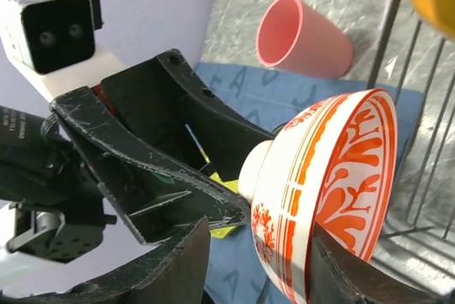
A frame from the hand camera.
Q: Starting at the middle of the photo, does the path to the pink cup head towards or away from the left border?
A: Away from
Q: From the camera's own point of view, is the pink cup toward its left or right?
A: Right
